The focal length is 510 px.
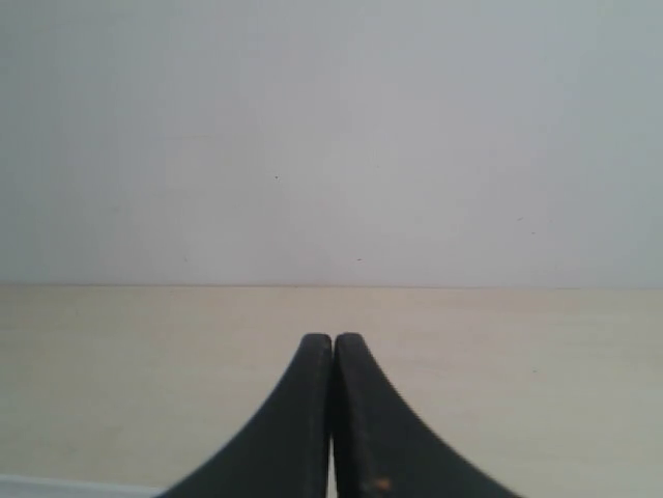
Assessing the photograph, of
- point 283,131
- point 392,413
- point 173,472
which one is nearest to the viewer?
point 392,413

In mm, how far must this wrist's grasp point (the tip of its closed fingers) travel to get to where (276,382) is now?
511

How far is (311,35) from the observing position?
24.25 inches

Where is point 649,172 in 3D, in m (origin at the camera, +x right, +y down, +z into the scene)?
(0.382, -0.067, 0.618)

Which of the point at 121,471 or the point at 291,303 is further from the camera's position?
the point at 291,303

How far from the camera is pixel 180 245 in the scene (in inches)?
32.01

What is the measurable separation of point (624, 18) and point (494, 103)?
0.152 metres

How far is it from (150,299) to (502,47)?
616 millimetres

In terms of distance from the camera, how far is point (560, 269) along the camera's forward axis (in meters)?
0.702

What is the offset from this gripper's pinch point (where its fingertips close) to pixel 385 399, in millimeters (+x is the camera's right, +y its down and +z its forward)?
(10, -3, -34)

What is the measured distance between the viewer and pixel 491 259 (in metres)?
0.716

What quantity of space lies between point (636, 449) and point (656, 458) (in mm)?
16

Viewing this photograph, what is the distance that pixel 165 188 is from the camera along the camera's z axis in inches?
30.17

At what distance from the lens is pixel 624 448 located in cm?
47.4

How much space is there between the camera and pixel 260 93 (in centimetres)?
66.5

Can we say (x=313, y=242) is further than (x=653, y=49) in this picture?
Yes

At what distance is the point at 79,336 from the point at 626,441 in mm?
688

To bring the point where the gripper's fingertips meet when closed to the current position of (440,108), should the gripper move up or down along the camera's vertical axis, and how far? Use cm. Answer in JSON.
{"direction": "up", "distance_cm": 17.9}

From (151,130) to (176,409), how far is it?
37.9 centimetres

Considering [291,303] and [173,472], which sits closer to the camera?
[173,472]

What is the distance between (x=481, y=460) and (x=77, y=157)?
0.677 meters

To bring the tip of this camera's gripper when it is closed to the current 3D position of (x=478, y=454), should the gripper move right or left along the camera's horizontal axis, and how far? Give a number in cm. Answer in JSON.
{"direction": "right", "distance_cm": 14.0}

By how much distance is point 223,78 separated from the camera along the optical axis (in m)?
0.665

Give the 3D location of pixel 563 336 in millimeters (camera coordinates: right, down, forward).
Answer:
(278, 129, 615)

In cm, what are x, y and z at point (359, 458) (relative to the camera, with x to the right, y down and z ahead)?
(0.4, 3.1, 7.0)

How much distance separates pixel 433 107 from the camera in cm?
63.0

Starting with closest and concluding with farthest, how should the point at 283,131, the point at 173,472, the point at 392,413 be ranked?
the point at 392,413, the point at 173,472, the point at 283,131
